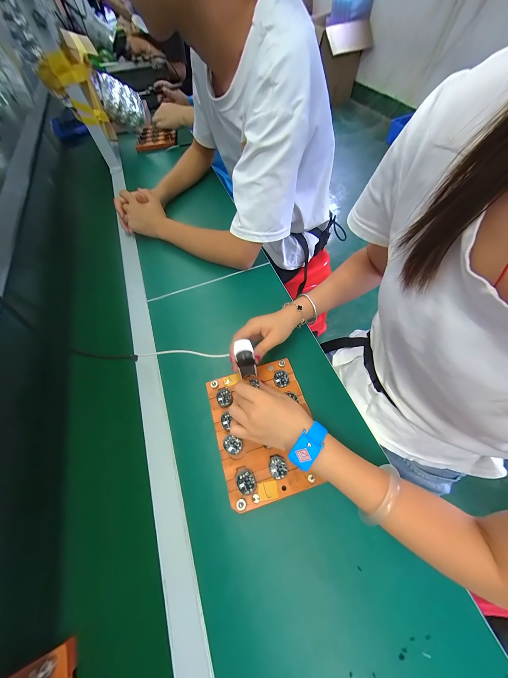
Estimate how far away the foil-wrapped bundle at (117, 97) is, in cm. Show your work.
Opposite edges: (91, 79), (150, 122)
Actual size ~ 25.9 cm
Apparent size = sqrt((150 - 91)**2 + (122 - 79)**2) = 73 px
Focal length ~ 220 px
Depth = focal length * actual size / apparent size = 220 * 25.9 / 73 = 78.1 cm
